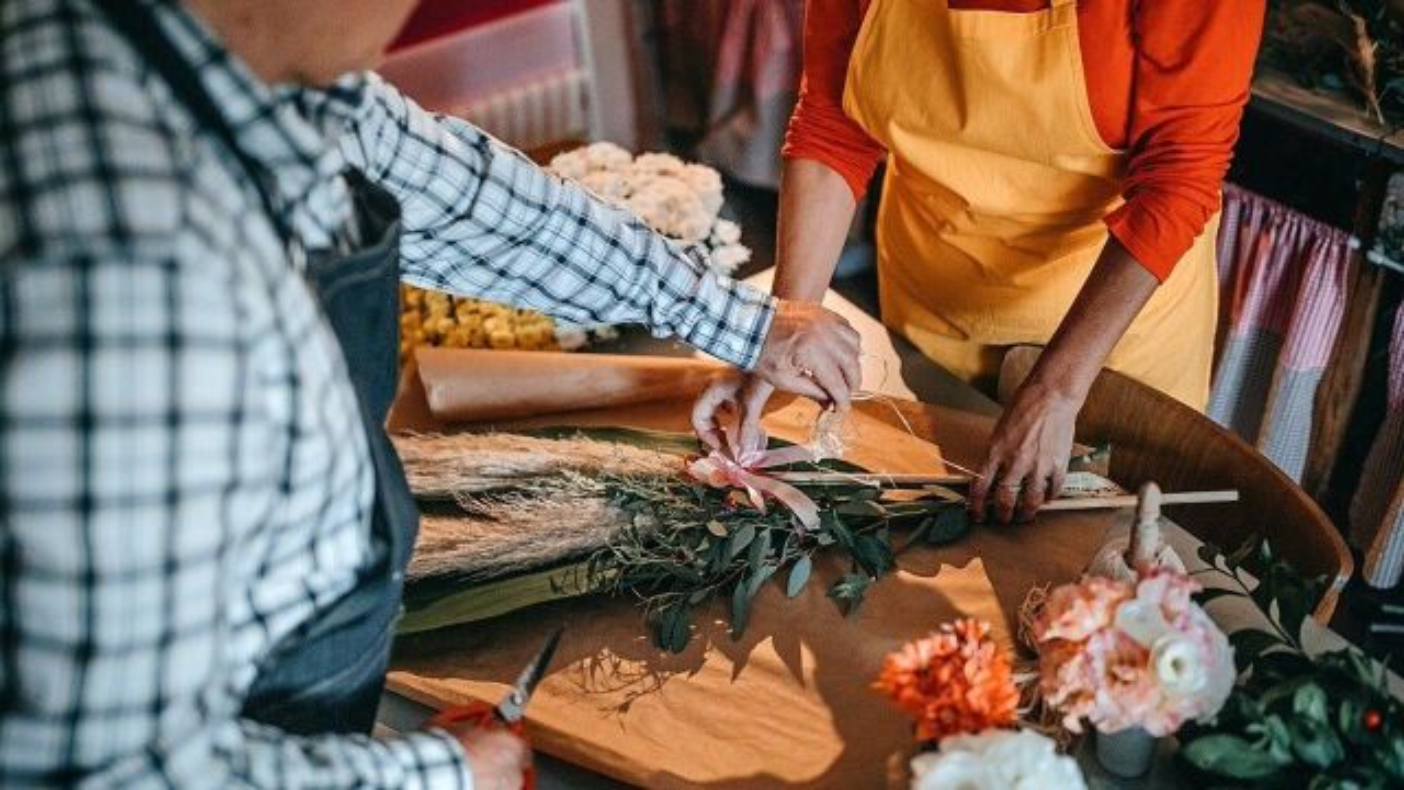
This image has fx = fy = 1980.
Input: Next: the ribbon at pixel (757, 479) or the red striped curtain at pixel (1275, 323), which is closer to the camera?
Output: The ribbon
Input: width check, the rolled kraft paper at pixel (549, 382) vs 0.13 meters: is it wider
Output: No
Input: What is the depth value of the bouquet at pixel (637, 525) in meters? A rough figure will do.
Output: 1.8 meters
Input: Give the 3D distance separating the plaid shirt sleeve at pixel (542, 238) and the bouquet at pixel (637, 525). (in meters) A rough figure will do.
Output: 0.3 meters
